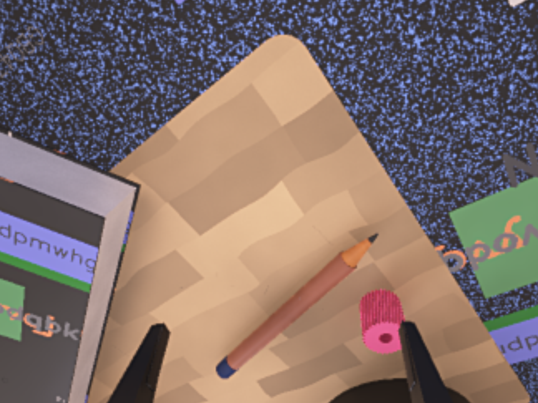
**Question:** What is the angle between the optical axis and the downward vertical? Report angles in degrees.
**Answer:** 28

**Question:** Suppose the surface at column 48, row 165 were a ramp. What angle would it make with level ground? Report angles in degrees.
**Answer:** 90

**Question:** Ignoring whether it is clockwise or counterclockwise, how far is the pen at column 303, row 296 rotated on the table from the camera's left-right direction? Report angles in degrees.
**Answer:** 53

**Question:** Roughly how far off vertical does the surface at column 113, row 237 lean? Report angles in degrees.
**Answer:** 0

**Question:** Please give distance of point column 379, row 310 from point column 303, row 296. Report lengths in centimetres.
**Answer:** 3.7

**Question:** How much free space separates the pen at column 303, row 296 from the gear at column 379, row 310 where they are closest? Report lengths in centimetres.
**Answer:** 1.9

